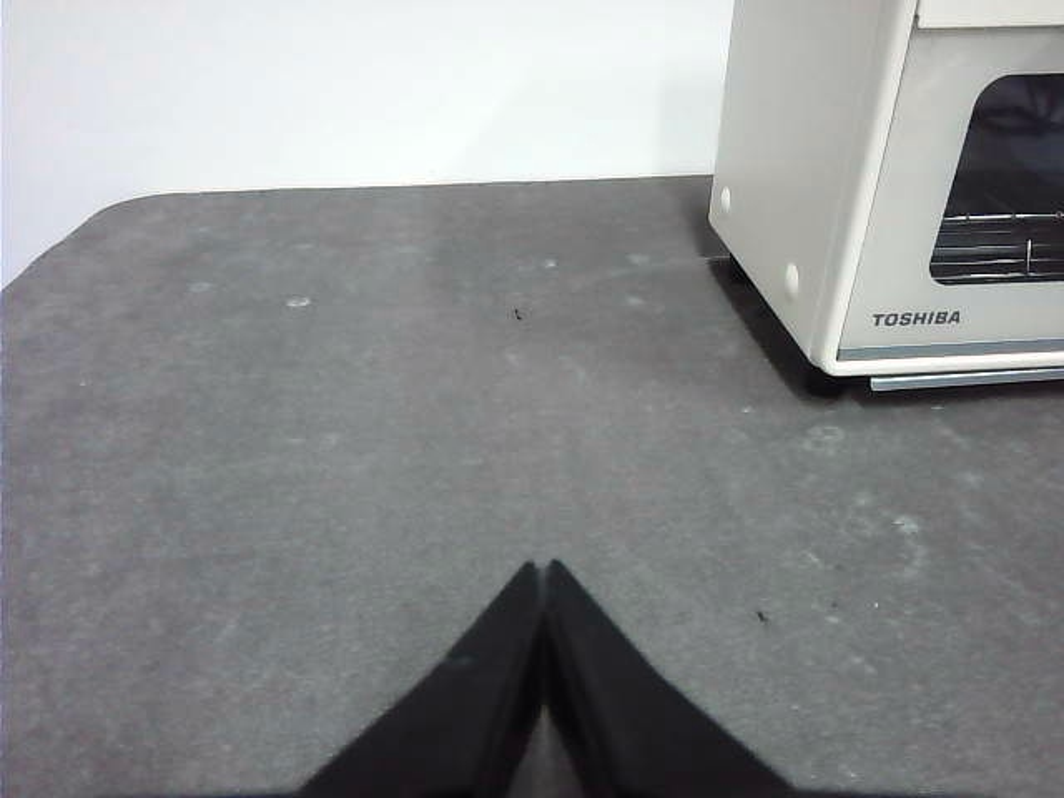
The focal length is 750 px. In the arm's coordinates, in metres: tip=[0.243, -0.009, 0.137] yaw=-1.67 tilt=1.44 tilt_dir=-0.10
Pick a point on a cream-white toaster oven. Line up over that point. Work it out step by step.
Cream-white toaster oven: pixel (888, 200)
Going straight down, the gripper lands: below the image
Error right in the image ≈ 0.142 m
Error up in the image ≈ 0.221 m
Image right, in the arm's axes = (cos(yaw), sin(yaw)) = (cos(-1.67), sin(-1.67)) = (-0.099, -0.995)
Image up, in the arm's axes = (-sin(yaw), cos(yaw)) = (0.995, -0.099)
Move = error right × image right + error up × image up = 0.142 × (-0.099, -0.995) + 0.221 × (0.995, -0.099) = (0.206, -0.163) m
New position = tip + move = (0.243, -0.009) + (0.206, -0.163) = (0.449, -0.172) m
Length of the move = √(0.206² + (-0.163)²) = 0.263 m
Lined up already (within 0.02 m)? 0.263 ≥ 0.02, so no
